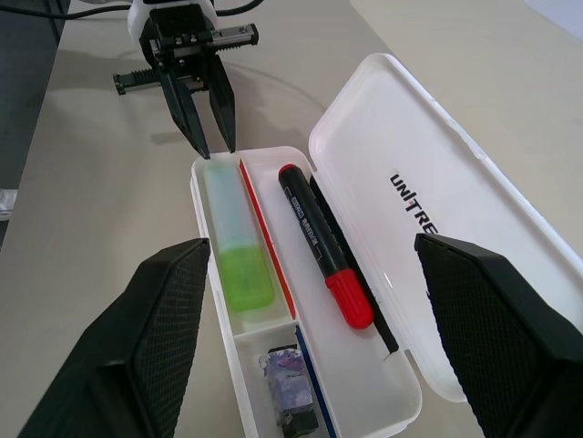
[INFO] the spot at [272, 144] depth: 29.4 cm
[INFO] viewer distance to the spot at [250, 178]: 24.4 cm
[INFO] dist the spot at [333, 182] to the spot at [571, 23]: 58.7 cm
